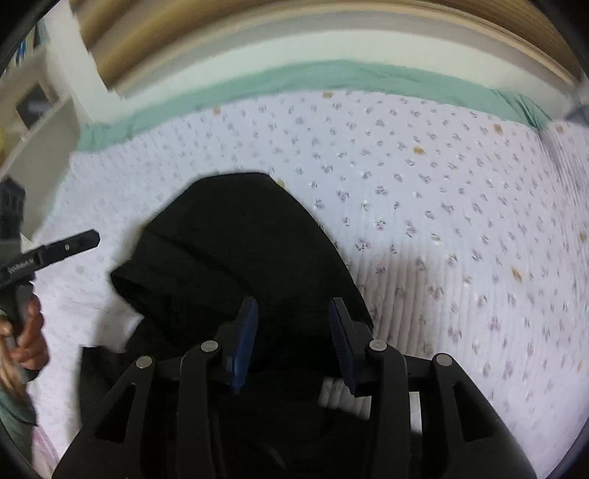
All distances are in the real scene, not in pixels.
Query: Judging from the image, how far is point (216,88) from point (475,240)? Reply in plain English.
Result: Estimated: 62.8 centimetres.
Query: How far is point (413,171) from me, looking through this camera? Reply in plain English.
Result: It's 27.6 centimetres away.
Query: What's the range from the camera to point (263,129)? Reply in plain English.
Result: I'd estimate 39.3 centimetres.
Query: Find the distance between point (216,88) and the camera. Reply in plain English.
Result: About 45.4 centimetres.
